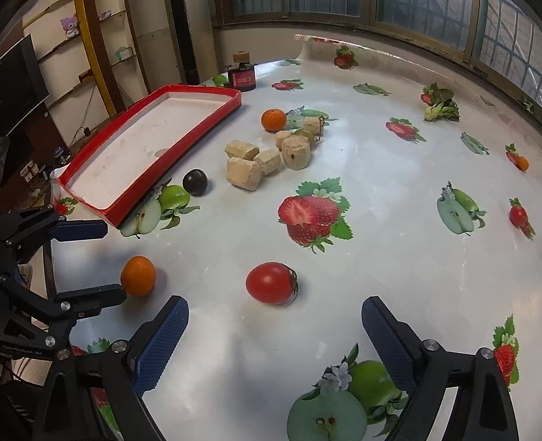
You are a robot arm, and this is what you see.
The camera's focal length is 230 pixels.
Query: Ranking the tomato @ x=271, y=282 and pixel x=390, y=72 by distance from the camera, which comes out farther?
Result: pixel x=390, y=72
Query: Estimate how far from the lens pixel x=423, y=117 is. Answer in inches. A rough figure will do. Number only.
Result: 14
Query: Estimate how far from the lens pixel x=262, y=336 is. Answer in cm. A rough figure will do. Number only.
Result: 15
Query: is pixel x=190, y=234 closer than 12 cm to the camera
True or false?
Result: False.
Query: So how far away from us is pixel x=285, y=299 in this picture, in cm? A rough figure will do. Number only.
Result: 15
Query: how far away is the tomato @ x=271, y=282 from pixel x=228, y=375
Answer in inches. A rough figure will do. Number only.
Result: 3
